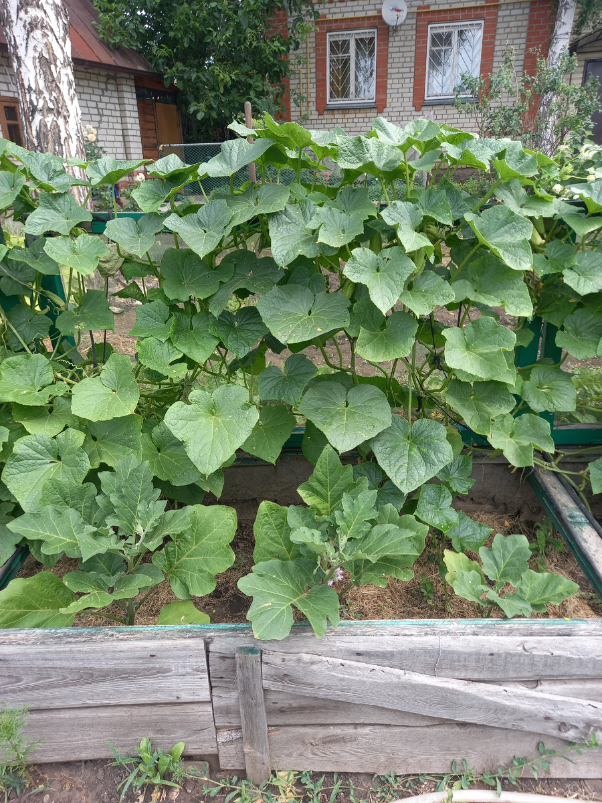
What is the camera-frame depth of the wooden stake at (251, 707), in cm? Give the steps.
Opposite edges: (247, 646), (259, 783)
Real size across the view ≈ 33.3 cm
Apparent size = √((259 − 247)² + (783 − 646)²) = 138 px
Focal length ≈ 540 px
Distance = focal length × real size / apparent size = 540 × 33.3 / 138 = 130.3 cm
